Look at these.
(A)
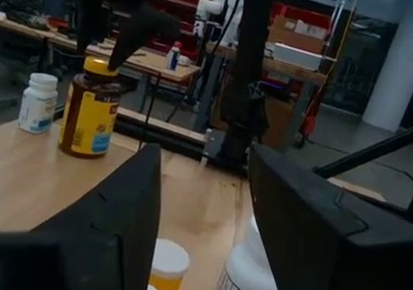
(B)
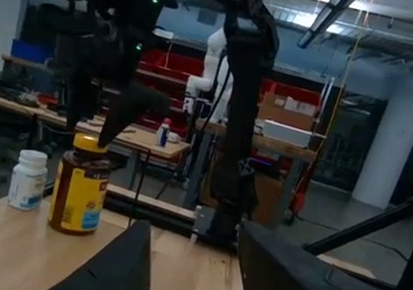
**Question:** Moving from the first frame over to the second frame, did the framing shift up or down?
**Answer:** up

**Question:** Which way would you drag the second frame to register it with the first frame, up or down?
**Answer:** up

